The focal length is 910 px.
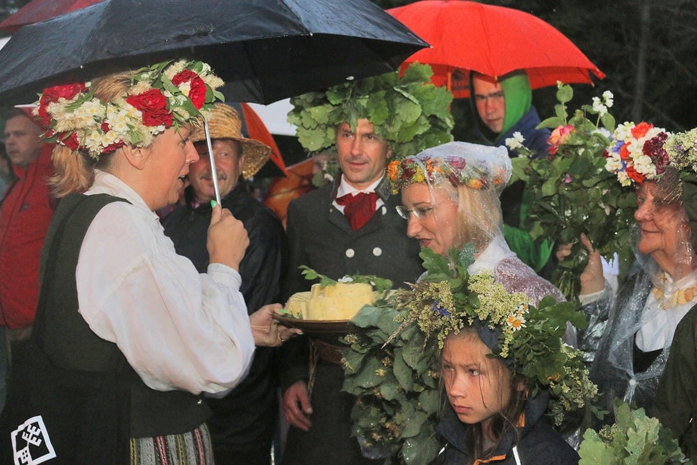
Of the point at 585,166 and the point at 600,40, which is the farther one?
the point at 600,40

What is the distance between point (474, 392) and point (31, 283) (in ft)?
9.80

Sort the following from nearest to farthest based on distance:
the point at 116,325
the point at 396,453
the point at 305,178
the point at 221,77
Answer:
1. the point at 116,325
2. the point at 396,453
3. the point at 221,77
4. the point at 305,178

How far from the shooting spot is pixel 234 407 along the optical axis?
204 inches

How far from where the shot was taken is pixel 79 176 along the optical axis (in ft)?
11.0

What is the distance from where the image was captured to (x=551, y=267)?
5535 mm

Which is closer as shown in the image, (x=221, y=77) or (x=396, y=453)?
(x=396, y=453)

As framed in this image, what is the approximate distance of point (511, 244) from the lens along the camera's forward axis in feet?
17.2

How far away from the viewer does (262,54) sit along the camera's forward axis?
459 centimetres

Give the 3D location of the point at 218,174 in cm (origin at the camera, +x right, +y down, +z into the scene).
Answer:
(-81, -36, 573)

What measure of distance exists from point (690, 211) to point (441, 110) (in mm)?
1846

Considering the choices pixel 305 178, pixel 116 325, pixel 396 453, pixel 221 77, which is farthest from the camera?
pixel 305 178

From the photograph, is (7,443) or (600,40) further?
(600,40)

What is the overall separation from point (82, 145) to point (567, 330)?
2.01 metres

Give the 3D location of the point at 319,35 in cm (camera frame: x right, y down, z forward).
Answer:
(-13, -92, 426)

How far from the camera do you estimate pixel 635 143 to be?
162 inches

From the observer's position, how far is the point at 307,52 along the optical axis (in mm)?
4500

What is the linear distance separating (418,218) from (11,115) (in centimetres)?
294

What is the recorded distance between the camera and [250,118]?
6.54 meters

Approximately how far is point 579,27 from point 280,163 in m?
3.23

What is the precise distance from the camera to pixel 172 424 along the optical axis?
130 inches

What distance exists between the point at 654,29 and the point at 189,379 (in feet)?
19.7

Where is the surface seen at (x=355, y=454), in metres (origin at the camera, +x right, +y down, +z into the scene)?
(0.03, 1.13, 4.64)
